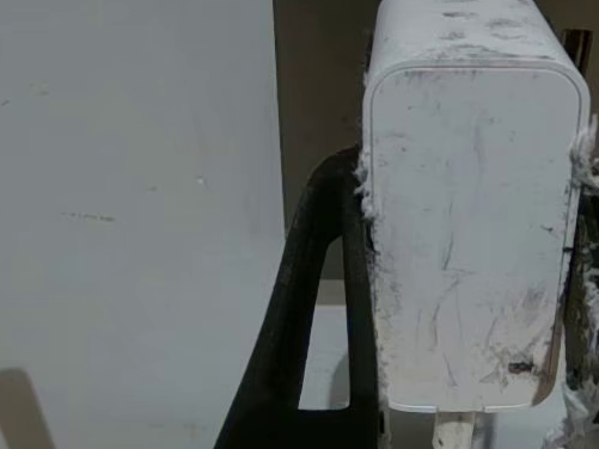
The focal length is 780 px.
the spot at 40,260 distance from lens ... 10 in
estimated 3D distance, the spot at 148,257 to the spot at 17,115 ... 2 in
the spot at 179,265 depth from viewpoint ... 9 in
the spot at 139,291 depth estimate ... 10 in
